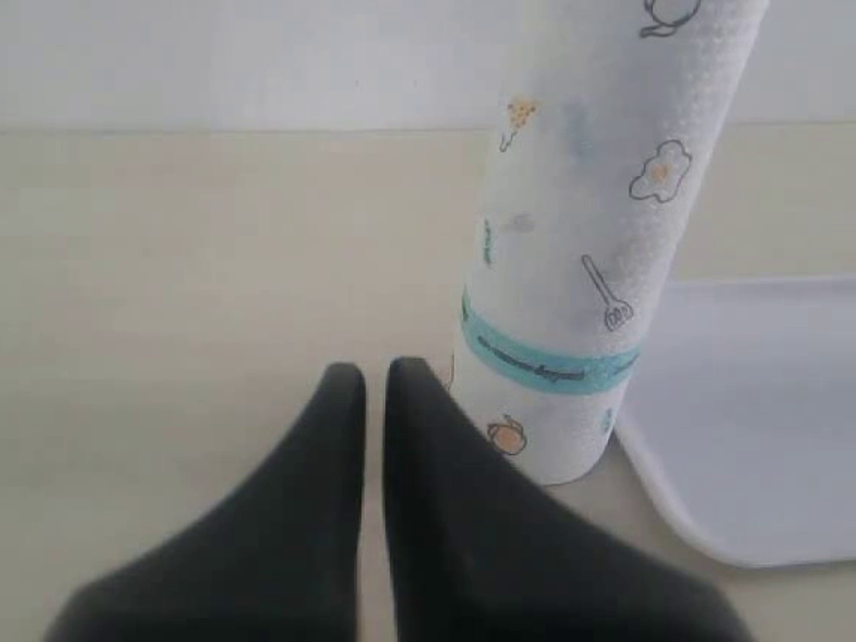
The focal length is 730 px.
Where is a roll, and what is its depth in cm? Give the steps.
Location: (602, 209)
Opposite edges: (496, 142), (689, 213)
Apparent size = sqrt((689 - 496)**2 + (213 - 142)**2) = 206 px
Physical size ~ 7.5 cm
Depth = focal length * physical size / apparent size = 730 * 7.5 / 206 = 26.6 cm
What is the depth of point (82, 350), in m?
0.414
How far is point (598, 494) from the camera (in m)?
0.342
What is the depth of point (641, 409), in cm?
38.8
